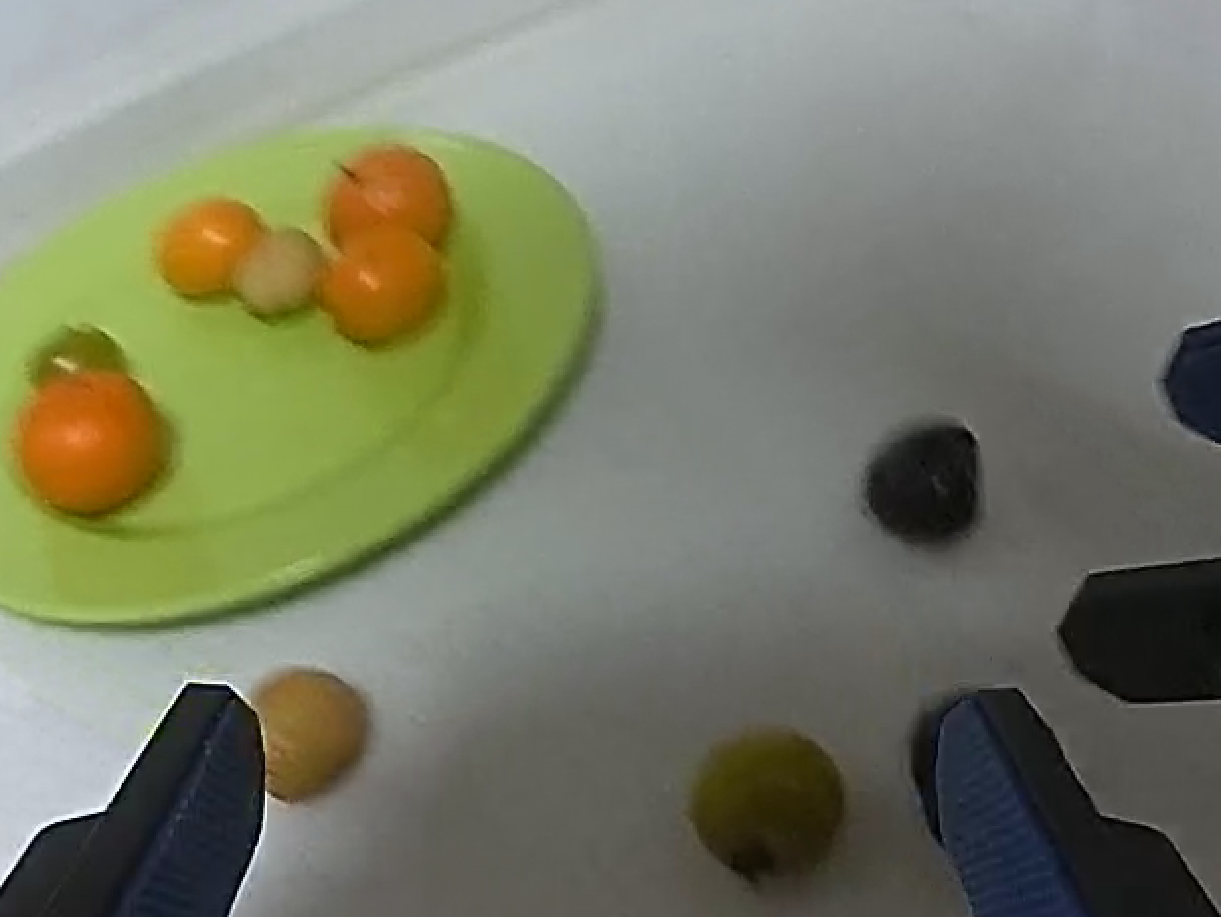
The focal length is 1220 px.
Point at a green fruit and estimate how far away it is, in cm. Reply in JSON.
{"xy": [81, 348], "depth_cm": 33.7}
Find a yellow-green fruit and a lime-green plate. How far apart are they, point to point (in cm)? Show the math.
Yellow-green fruit: pixel (763, 795), depth ≈ 20.3 cm
Lime-green plate: pixel (323, 447), depth ≈ 32.0 cm
Difference across the image ≈ 11.7 cm
Depth difference = 32.0 − 20.3 = 11.7 cm
Total distance = √(difference across the image² + depth difference²) = √(11.7² + 11.7²) = 16.5 cm
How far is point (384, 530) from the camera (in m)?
0.27
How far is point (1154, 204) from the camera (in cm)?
35.4
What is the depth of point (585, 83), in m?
0.47
